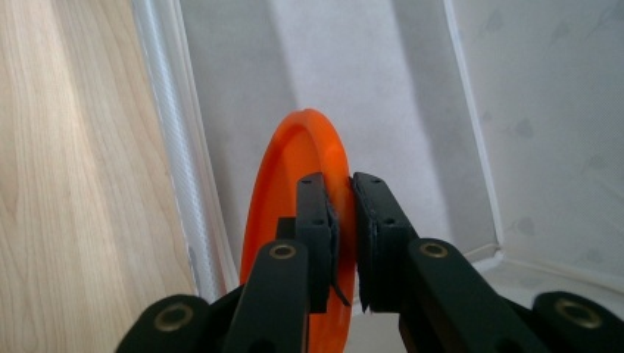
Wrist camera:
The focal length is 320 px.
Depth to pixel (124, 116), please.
About 10.3 inches.
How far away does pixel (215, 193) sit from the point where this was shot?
About 10.8 inches.
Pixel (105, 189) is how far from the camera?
About 10.0 inches.
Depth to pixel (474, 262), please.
About 12.7 inches.
